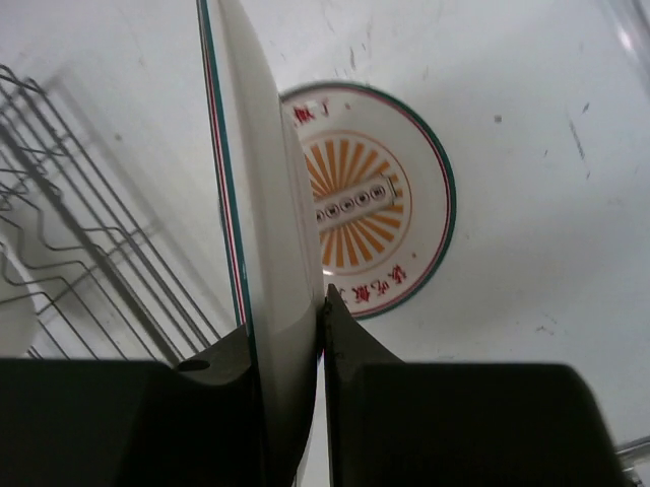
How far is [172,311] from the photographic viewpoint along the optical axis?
411 mm

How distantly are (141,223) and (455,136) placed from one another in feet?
1.004

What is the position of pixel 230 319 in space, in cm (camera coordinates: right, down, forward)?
(-9.6, 7.0, 40.0)

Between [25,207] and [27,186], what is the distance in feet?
0.078

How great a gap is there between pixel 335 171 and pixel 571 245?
0.665 ft

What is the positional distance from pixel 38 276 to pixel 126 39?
10.78 inches

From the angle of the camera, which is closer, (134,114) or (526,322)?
(526,322)

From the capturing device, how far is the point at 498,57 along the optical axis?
11.90 inches

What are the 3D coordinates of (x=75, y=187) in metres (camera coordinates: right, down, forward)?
(-0.255, -0.064, 0.403)

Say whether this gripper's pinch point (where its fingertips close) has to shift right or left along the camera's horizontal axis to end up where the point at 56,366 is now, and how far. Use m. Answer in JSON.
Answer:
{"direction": "left", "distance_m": 0.017}

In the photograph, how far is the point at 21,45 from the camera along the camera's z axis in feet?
1.254

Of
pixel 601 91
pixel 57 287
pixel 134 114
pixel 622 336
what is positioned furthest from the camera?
pixel 57 287

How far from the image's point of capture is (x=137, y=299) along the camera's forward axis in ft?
1.369

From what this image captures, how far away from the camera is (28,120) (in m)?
0.397

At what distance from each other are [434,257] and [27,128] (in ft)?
1.379

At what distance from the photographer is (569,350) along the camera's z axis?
33.9 centimetres

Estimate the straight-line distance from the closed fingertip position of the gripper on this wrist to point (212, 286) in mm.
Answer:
268

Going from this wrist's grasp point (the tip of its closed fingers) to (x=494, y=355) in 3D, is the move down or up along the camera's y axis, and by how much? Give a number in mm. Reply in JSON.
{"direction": "down", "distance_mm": 78}

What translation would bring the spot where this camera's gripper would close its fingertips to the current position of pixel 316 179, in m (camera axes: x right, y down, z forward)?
(-0.002, -0.078, 0.199)

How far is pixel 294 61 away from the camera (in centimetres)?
33.3

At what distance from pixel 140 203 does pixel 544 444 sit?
1.370ft

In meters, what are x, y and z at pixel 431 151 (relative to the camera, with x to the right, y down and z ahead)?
(0.087, -0.080, 0.326)

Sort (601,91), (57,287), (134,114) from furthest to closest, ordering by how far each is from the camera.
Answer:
(57,287) > (134,114) > (601,91)

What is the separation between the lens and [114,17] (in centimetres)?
35.7

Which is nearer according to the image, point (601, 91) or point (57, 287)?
point (601, 91)

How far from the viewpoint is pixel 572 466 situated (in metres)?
0.029

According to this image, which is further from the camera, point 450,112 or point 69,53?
point 69,53
